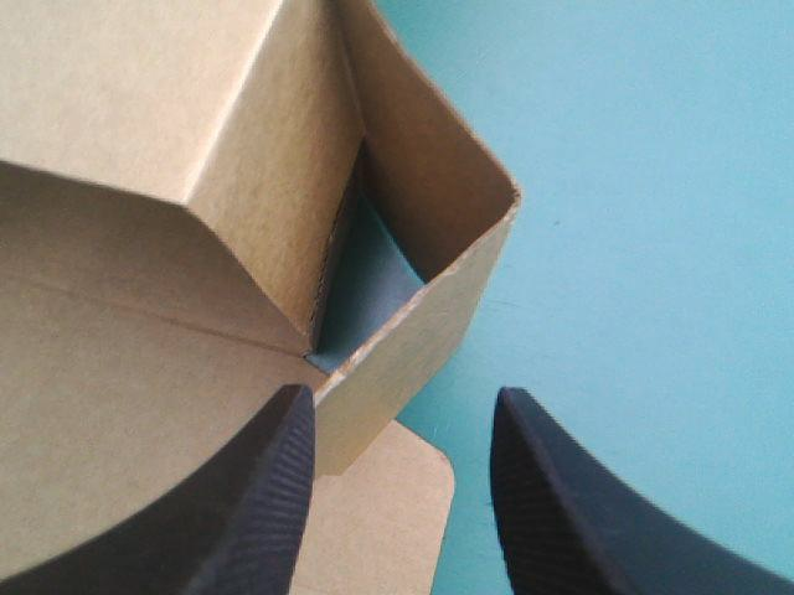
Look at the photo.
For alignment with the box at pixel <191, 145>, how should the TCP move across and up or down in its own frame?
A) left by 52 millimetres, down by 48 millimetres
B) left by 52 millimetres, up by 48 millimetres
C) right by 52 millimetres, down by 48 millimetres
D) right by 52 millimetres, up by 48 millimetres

B

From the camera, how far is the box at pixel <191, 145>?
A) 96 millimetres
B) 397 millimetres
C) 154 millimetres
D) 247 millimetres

C

